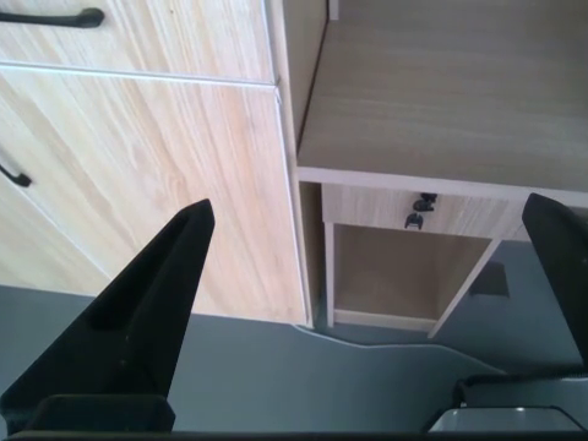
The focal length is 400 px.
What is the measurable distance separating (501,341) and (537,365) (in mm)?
102

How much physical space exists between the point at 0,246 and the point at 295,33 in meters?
0.784

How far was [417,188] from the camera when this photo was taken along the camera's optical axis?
493mm

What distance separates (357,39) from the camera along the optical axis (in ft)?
2.092

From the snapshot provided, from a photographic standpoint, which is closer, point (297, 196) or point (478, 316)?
point (297, 196)

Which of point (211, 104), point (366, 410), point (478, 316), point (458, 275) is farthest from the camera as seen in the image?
point (478, 316)

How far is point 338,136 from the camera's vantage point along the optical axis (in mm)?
524

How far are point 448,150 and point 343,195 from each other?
0.147 meters

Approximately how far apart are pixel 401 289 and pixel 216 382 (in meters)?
0.523

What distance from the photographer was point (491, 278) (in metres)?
1.144

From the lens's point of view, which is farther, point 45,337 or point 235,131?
point 45,337

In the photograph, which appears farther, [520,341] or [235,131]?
[520,341]

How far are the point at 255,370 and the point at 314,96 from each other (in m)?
0.752

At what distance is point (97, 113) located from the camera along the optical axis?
1.607 feet

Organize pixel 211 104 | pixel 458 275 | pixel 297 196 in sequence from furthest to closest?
pixel 458 275 > pixel 297 196 > pixel 211 104

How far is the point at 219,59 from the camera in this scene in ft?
1.317

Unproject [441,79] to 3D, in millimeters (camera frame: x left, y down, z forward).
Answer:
(-212, -203, 578)

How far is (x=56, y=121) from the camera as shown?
51.4 cm

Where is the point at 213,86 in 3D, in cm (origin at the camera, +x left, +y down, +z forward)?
(8.1, -13.6, 43.0)

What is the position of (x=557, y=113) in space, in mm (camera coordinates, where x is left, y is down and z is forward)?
(-357, -145, 529)

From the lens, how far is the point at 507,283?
1.135 m

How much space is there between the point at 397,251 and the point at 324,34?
0.606 m

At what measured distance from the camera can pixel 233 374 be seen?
1.057m
